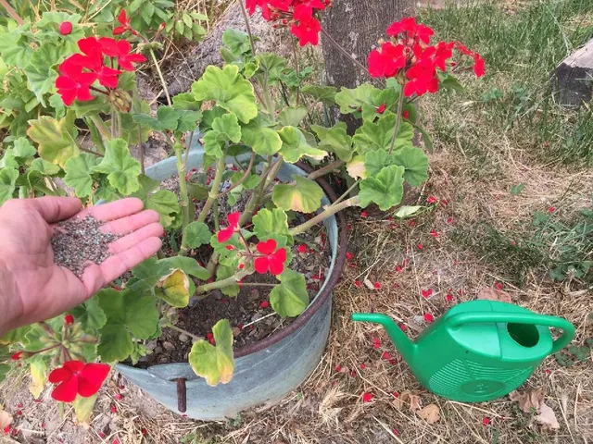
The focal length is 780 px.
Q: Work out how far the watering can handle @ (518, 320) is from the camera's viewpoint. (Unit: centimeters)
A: Roughly 103.6 centimeters.
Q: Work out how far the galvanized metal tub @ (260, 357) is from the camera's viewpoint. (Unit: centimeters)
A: Roughly 114.0 centimeters.
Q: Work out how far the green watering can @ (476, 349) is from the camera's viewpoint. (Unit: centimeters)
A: Roughly 110.3 centimeters.
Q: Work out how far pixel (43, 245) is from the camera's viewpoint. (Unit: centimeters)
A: Roughly 99.8 centimeters.
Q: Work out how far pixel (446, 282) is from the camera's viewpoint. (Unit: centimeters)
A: Roughly 142.8 centimeters.
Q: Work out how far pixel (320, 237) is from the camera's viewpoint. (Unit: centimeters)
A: Roughly 136.4 centimeters.
